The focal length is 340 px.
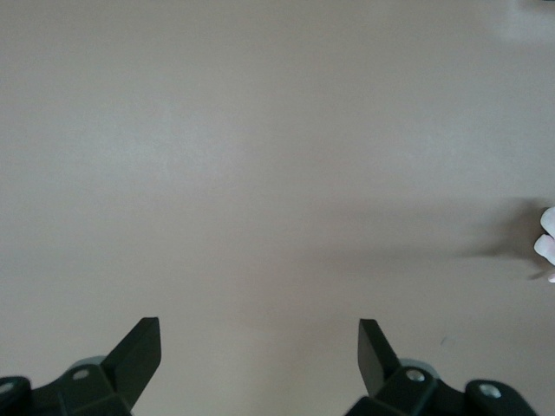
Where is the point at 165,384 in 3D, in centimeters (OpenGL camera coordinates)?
(-23.0, -34.5, -66.6)

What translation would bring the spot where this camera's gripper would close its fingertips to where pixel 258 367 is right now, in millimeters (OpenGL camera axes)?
(-32, -247, -501)

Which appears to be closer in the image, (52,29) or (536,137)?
(52,29)

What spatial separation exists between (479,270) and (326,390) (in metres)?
0.39

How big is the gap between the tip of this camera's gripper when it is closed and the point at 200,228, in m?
0.49

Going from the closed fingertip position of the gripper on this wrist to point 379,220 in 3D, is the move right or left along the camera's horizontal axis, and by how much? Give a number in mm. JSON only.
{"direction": "right", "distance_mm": 198}

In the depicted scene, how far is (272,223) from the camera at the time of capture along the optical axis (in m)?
0.63

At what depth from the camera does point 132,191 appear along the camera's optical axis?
0.62m

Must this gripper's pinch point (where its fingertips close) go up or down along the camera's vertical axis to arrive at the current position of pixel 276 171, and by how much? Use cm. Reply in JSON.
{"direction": "up", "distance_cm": 13.7}

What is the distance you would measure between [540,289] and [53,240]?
3.108 feet

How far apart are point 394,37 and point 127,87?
0.48 metres

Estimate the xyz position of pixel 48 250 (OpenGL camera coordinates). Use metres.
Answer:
(-0.437, -0.073, -0.630)

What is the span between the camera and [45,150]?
60.9 centimetres

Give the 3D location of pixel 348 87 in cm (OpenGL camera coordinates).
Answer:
(12.3, 22.4, -60.6)

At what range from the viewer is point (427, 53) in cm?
60.1

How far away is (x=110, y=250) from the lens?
63.3cm

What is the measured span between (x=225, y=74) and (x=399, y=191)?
385 millimetres

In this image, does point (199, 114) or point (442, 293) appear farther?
point (442, 293)

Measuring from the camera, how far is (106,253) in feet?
2.08

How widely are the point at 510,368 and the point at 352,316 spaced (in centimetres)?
34.4

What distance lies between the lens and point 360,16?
1.941 feet

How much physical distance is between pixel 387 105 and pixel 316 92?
131mm

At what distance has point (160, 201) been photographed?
2.048 feet

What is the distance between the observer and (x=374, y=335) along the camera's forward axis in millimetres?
131
